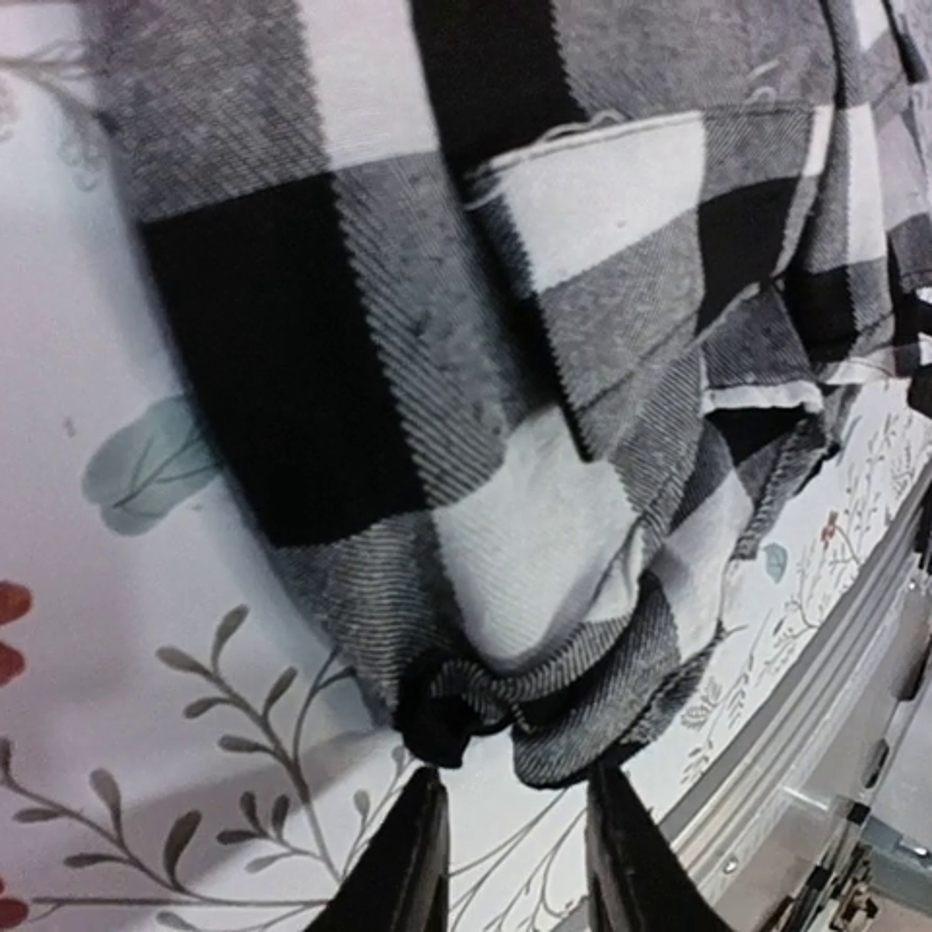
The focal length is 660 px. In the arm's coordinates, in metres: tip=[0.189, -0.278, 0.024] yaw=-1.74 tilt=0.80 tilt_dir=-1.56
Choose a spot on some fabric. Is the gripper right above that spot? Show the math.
Fabric: at (529, 286)
Where the gripper would land: (460, 750)
Gap right in the image ≈ 0.009 m
Gap up in the image ≈ 0.074 m
Image right, in the arm's axes = (cos(yaw), sin(yaw)) = (cos(-1.74), sin(-1.74)) = (-0.168, -0.986)
Image up, in the arm's axes = (-sin(yaw), cos(yaw)) = (0.986, -0.168)
Move = gap right · image right + gap up · image up = 0.009 · (-0.168, -0.986) + 0.074 · (0.986, -0.168) = (0.071, -0.021) m
Target = tip + move = (0.189, -0.278) + (0.071, -0.021) = (0.260, -0.299) m
Length of the move = √(0.071² + (-0.021)²) = 0.074 m
Lined up (within 0.02 m)? 0.074 ≥ 0.02, so no
